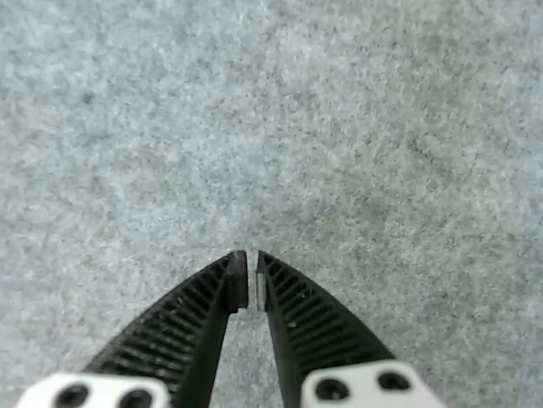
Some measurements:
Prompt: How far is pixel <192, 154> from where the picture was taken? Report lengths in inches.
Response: about 5.4 in

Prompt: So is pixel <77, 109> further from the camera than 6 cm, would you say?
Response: yes

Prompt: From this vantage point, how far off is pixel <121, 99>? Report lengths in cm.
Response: about 13.4 cm

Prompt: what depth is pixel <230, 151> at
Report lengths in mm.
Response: about 138 mm

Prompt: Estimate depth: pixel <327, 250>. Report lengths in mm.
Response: about 143 mm

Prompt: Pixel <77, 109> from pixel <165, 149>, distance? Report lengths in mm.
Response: about 32 mm

